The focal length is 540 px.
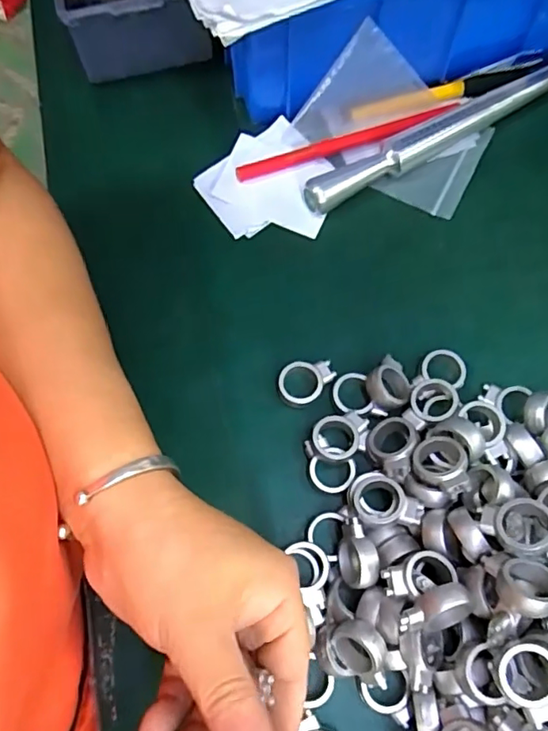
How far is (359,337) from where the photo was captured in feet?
1.073

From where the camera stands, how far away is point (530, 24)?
36.6 cm

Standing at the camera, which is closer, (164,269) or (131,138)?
(164,269)

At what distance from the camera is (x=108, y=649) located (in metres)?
0.264

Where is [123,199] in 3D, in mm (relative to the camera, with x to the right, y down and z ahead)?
(-102, -110, 377)

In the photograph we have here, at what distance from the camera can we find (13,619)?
0.627 feet

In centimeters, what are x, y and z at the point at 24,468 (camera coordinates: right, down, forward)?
(-9.3, 3.9, 19.6)

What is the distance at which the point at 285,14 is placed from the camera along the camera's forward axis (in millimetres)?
304

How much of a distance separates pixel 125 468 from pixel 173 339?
0.426 feet

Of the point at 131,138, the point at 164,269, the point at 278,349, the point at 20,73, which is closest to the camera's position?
the point at 278,349

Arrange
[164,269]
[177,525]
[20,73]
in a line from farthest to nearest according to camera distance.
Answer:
[20,73]
[164,269]
[177,525]

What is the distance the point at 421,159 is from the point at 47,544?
32.0cm

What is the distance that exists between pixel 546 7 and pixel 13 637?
17.59 inches

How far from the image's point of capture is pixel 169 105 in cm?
40.7

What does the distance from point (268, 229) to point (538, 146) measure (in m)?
0.189

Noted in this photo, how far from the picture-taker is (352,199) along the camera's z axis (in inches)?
14.36

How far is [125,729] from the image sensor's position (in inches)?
9.95

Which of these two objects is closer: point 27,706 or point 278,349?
point 27,706

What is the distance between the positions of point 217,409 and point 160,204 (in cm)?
15.3

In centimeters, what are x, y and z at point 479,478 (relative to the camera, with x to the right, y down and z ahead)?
(10.6, 5.9, 27.2)

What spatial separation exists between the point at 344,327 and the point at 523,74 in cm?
21.4

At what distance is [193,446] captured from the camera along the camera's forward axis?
12.01 inches

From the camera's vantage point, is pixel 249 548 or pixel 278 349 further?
pixel 278 349
